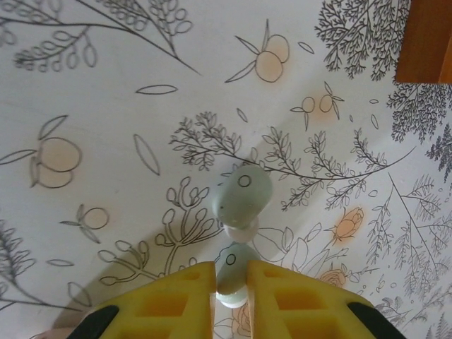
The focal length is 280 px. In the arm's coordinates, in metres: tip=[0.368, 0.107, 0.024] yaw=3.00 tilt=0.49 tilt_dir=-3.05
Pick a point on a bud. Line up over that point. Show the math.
Bud: pixel (231, 271)
Where the gripper would land: (217, 256)
Error right in the image: about 0.004 m
Error up in the image: about -0.005 m
Image right, in the arm's axes = (cos(yaw), sin(yaw)) = (cos(3.00), sin(3.00)) = (-0.990, 0.141)
Image up, in the arm's axes = (-sin(yaw), cos(yaw)) = (-0.141, -0.990)
Move = error right * image right + error up * image up = 0.004 * (-0.990, 0.141) + (-0.005) * (-0.141, -0.990) = (-0.003, 0.006) m
Goal = tip + move = (0.368, 0.107) + (-0.003, 0.006) = (0.365, 0.113) m
Distance to move = sqrt((-0.003)^2 + 0.006^2) = 0.007 m
Lined up before moving (within 0.02 m)? 0.007 < 0.02, so yes
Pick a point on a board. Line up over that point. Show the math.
Board: pixel (427, 39)
Where the gripper would land: (217, 256)
Error right in the image: about 0.089 m
Error up in the image: about 0.076 m
Image right, in the arm's axes = (cos(yaw), sin(yaw)) = (cos(3.00), sin(3.00)) = (-0.990, 0.141)
Image up, in the arm's axes = (-sin(yaw), cos(yaw)) = (-0.141, -0.990)
Move = error right * image right + error up * image up = 0.089 * (-0.990, 0.141) + 0.076 * (-0.141, -0.990) = (-0.099, -0.063) m
Goal = tip + move = (0.368, 0.107) + (-0.099, -0.063) = (0.269, 0.044) m
Distance to move = sqrt((-0.099)^2 + (-0.063)^2) = 0.117 m
Lined up before moving (within 0.02 m)? 0.117 >= 0.02, so no
